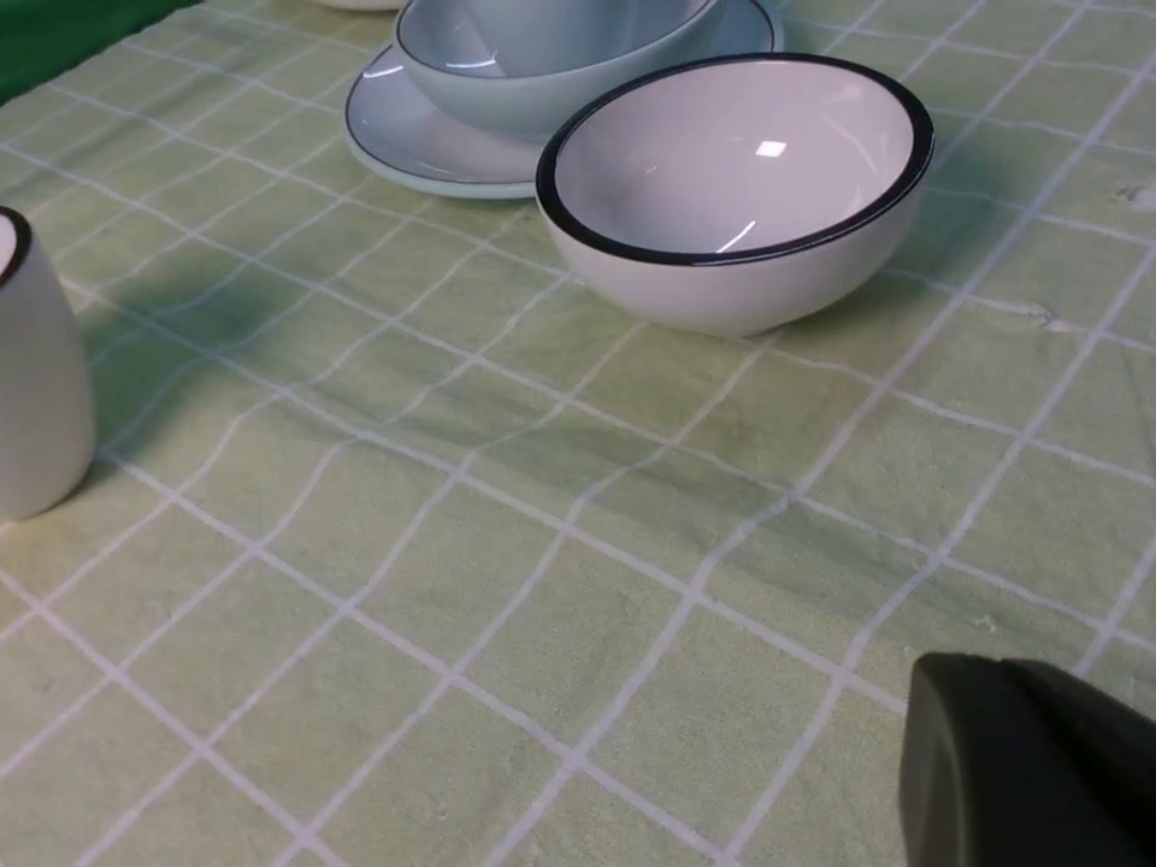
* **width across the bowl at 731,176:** 11 cm
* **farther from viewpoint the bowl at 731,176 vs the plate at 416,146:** the plate
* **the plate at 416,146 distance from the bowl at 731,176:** 15 cm
